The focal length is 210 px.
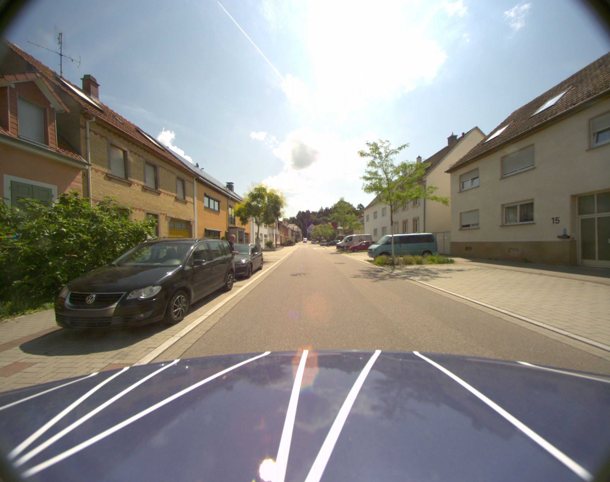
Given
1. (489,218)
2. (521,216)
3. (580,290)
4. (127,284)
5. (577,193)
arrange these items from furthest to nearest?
1. (489,218)
2. (521,216)
3. (577,193)
4. (580,290)
5. (127,284)

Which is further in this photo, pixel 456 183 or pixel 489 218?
pixel 456 183

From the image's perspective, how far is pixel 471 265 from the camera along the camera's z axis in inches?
482

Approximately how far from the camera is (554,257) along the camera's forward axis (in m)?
10.2

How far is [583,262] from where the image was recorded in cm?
936

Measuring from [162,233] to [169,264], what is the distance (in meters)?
9.47

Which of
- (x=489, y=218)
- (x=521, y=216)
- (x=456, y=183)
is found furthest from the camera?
(x=456, y=183)

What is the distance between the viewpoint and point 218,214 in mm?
21208

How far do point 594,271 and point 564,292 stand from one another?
5.11 m

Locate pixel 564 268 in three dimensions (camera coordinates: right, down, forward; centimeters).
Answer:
(1175, 116, 975)

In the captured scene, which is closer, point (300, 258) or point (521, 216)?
point (521, 216)

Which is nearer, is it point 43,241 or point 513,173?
point 43,241

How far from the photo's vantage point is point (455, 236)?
17.0 meters

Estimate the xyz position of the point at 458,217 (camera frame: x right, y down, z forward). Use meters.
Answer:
(11.80, -2.00, 16.55)

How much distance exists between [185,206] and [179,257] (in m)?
10.8

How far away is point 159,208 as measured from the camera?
13.0 metres

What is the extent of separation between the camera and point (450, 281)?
27.5 feet

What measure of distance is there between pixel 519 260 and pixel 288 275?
1269cm

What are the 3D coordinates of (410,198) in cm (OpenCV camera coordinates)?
(547, -233, 1126)

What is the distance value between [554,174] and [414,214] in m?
13.1

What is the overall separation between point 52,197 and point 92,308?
25.5 ft

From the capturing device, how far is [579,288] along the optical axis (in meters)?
6.61

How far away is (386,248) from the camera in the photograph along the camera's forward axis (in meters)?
14.8
